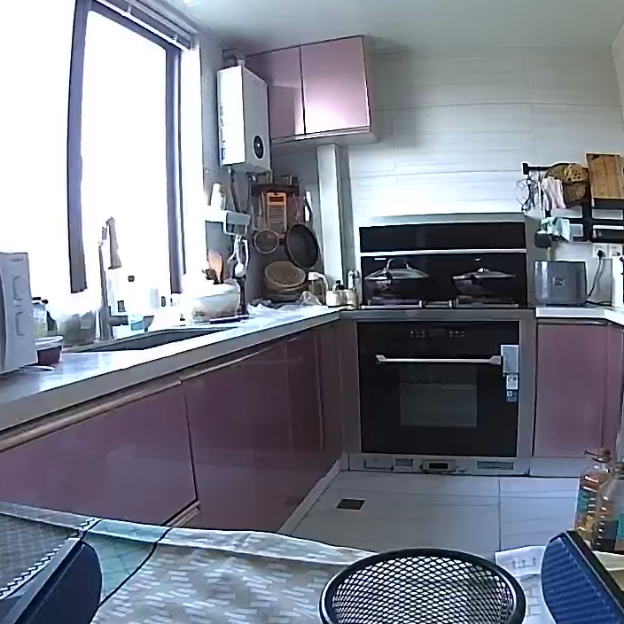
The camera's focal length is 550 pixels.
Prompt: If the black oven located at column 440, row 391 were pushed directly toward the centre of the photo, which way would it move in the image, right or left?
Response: left

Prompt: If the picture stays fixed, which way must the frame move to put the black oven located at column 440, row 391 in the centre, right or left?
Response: right

